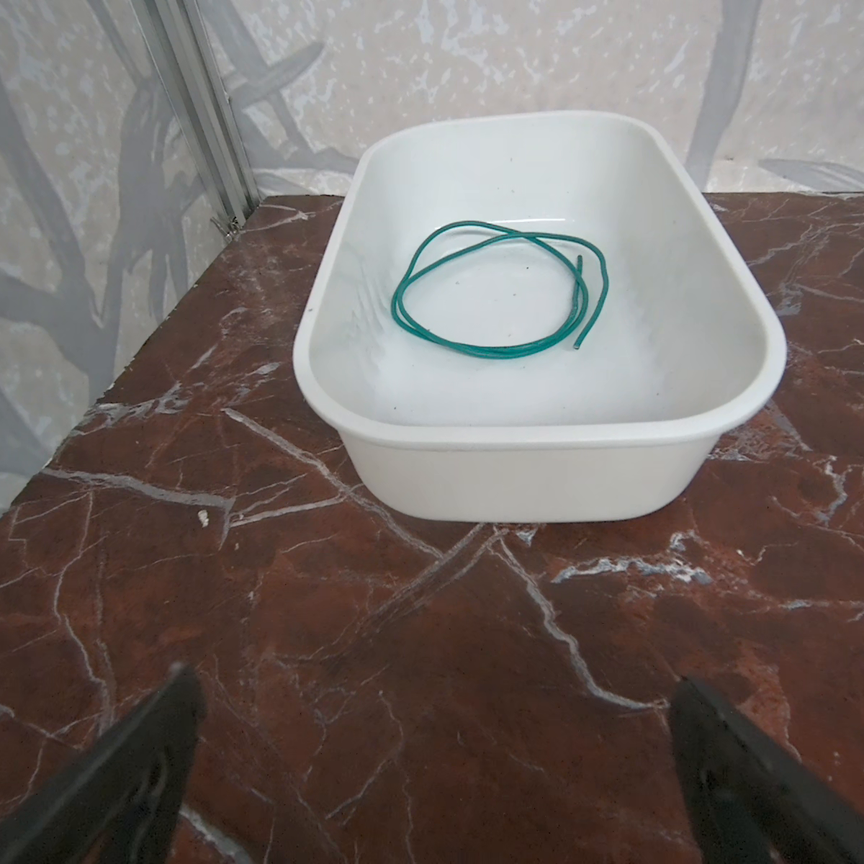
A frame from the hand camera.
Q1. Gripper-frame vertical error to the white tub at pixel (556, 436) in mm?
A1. up 24

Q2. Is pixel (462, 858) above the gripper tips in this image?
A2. no

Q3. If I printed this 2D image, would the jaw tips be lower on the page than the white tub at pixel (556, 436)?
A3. yes

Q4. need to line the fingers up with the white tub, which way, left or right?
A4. right

